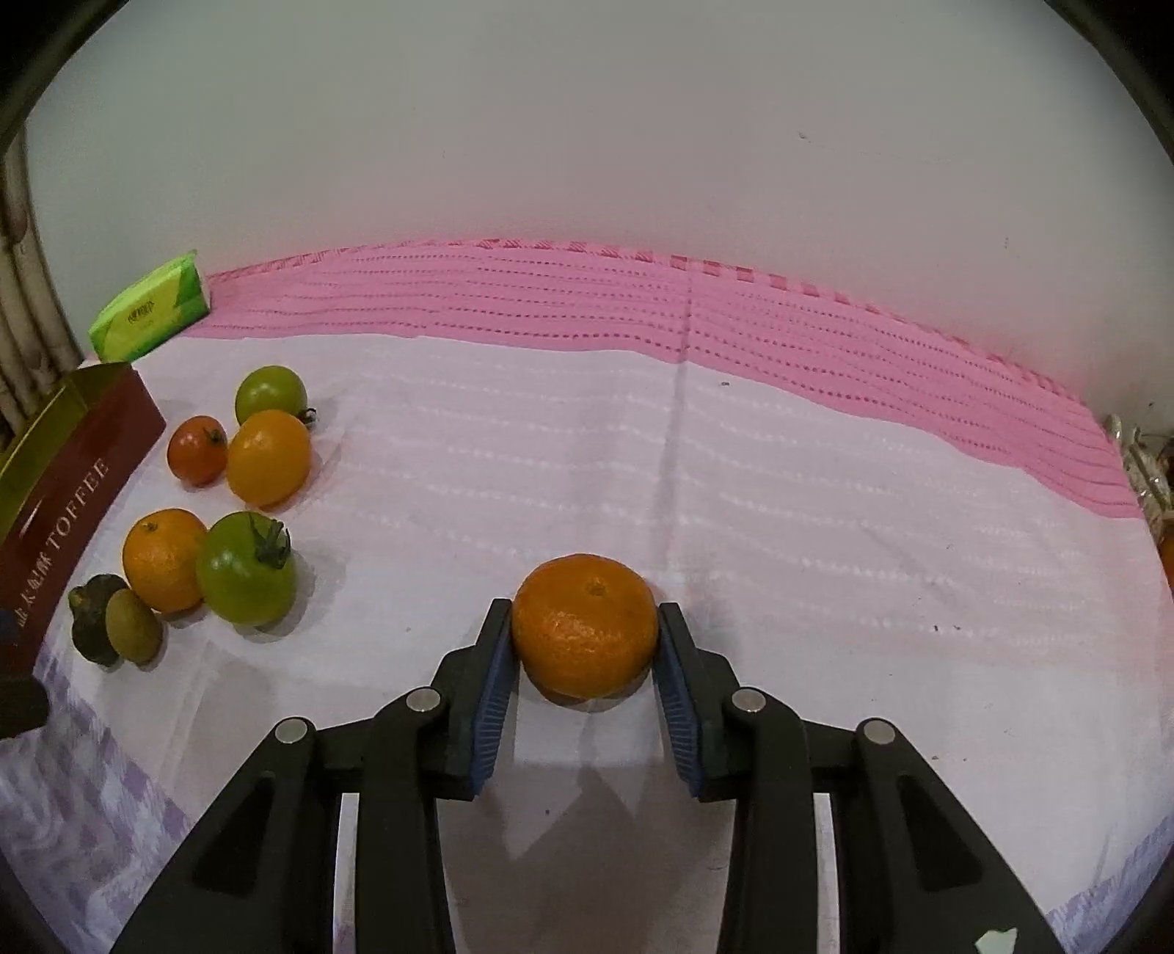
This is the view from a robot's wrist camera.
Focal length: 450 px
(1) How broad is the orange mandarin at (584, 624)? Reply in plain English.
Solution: Width-wise, the orange mandarin at (584, 624) comes in at 3.5 cm.
